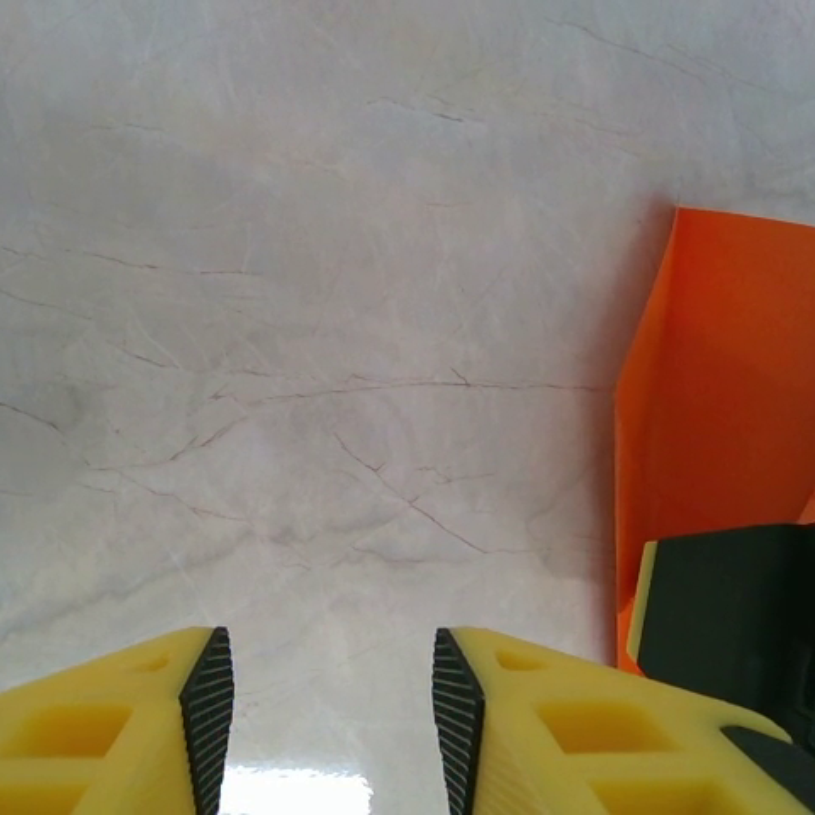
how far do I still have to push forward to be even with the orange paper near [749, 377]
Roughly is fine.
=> around 5 in
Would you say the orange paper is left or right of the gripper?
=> right
